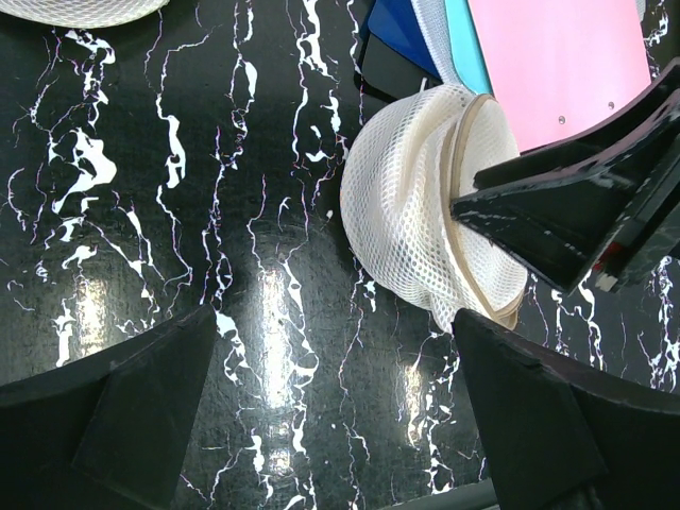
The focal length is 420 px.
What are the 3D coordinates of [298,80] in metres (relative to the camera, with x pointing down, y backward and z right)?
(-0.144, -0.332, -0.035)

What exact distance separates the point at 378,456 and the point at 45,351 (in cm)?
26.8

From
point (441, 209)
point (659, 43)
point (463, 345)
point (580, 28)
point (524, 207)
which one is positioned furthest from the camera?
point (659, 43)

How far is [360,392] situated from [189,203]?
206mm

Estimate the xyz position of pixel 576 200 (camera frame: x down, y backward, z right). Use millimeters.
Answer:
(-29, -201, 115)

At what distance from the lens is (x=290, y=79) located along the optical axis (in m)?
0.330

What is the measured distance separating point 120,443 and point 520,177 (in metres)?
0.251

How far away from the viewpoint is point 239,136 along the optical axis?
1.034 ft

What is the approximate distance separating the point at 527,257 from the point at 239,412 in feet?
0.763

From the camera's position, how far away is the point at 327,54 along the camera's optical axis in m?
0.341

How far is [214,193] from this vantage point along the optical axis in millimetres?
308

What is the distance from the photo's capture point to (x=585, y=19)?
0.415 m

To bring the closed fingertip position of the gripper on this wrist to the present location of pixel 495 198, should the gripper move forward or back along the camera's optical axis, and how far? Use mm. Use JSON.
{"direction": "forward", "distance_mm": 76}

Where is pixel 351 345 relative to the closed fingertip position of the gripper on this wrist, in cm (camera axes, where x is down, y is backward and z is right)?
(5.4, -19.9, 1.0)

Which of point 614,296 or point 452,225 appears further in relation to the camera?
point 614,296

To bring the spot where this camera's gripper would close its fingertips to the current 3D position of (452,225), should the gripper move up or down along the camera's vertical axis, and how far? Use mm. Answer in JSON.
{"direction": "up", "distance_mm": 40}

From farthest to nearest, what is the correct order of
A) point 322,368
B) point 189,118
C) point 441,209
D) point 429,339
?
1. point 429,339
2. point 322,368
3. point 189,118
4. point 441,209

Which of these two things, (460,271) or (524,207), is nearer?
(524,207)

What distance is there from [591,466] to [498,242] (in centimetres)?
18.1

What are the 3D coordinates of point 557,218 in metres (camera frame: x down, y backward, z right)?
(-0.021, -0.211, 0.110)

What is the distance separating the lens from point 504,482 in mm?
101

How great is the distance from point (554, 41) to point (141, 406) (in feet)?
1.534

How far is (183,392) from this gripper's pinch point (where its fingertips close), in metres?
0.057

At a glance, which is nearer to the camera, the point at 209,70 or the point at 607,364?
the point at 209,70

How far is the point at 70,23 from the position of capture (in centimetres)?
25.9

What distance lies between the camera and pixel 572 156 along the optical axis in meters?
0.238

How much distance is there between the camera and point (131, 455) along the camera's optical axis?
90 millimetres
